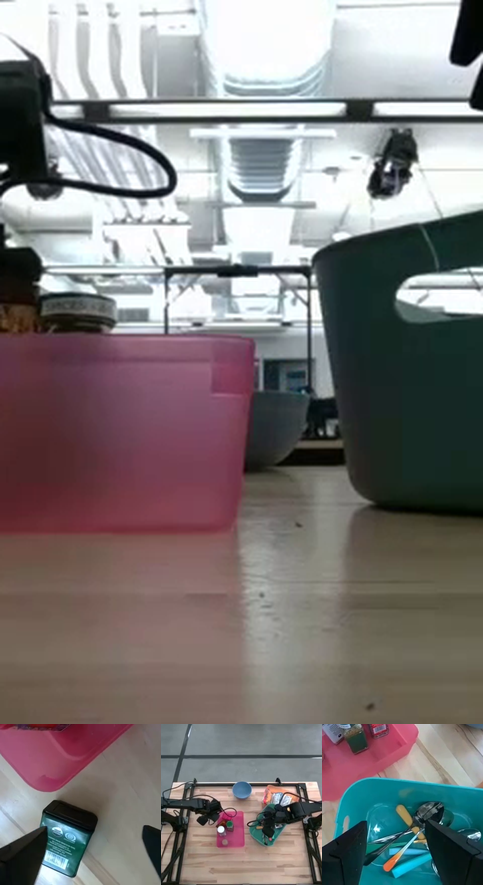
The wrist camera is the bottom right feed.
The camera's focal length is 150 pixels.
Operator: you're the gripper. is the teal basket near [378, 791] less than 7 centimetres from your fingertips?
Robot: no
